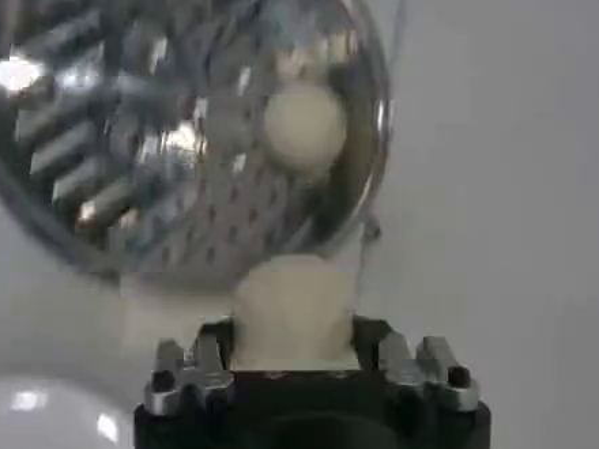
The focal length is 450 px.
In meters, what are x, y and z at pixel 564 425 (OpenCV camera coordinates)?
(0.423, 0.321, 0.729)

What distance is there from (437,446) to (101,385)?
38.3 centimetres

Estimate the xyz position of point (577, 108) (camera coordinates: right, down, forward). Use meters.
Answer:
(0.517, -0.216, 0.848)

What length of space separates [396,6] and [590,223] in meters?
0.520

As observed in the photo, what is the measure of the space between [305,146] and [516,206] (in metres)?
0.495

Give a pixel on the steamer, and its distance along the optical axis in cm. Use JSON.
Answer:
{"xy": [164, 131], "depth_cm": 33.3}

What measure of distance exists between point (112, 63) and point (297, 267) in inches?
9.21

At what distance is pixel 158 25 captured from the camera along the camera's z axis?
34.2 cm

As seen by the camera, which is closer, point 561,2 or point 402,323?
point 402,323

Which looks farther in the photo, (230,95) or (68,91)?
(230,95)

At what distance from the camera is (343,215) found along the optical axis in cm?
33.5

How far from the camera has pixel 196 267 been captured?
33.3cm

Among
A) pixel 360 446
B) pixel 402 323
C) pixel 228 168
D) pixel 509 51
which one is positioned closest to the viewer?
pixel 360 446

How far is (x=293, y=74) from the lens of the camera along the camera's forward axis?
0.395 m

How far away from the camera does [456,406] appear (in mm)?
129

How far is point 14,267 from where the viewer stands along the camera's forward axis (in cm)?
39.3

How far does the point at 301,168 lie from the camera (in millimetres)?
378

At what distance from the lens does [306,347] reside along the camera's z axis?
0.174 m
